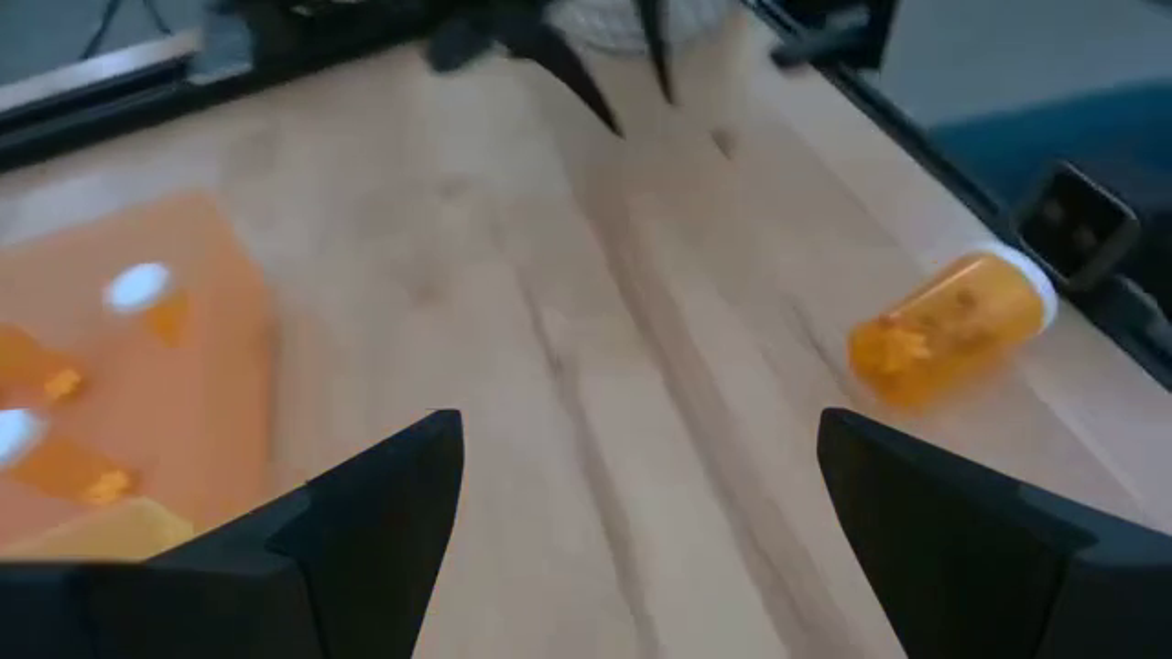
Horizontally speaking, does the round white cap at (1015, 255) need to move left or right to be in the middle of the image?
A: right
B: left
B
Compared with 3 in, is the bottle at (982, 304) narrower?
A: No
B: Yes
B
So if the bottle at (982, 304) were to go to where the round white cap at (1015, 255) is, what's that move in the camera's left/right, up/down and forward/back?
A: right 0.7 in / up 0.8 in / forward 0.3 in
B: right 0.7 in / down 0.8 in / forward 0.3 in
A
